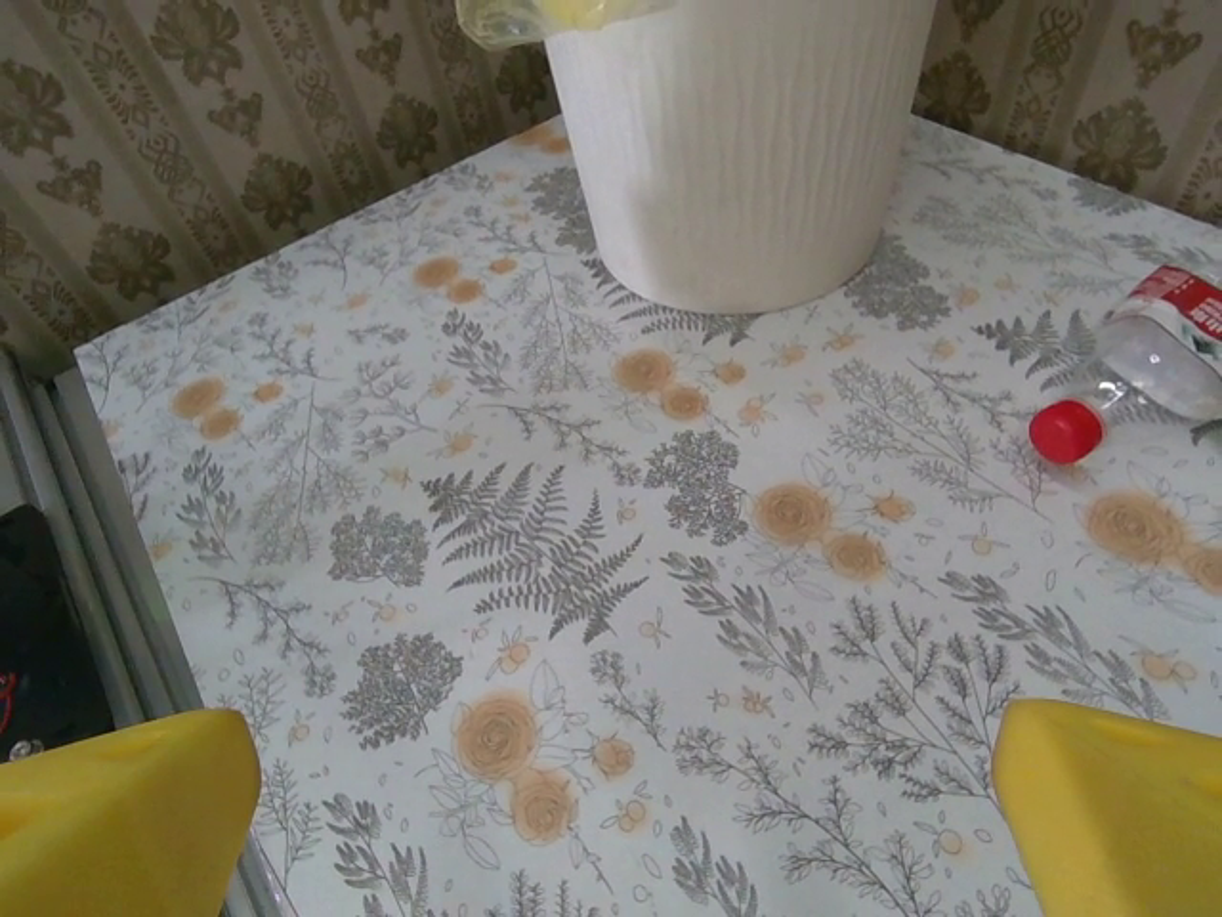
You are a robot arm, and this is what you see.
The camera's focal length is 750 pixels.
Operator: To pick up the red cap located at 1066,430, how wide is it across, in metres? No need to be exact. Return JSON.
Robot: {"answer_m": 0.03}
